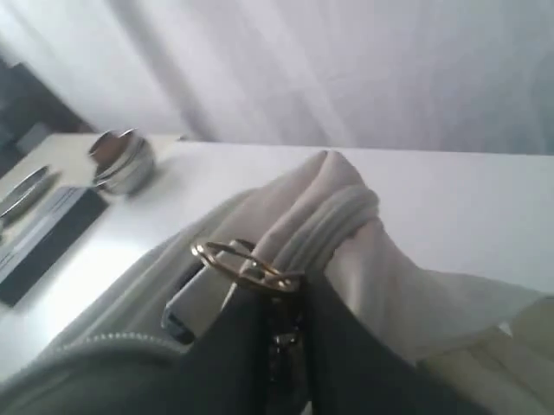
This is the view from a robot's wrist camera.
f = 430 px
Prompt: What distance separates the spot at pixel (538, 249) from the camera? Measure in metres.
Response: 0.361m

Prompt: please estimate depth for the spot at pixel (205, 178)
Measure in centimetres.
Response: 79.4cm

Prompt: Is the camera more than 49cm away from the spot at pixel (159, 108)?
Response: yes

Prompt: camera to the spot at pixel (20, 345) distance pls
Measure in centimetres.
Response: 70.7cm

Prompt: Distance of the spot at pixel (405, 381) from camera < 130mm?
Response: yes

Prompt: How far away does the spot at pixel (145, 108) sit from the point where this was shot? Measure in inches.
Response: 46.6in

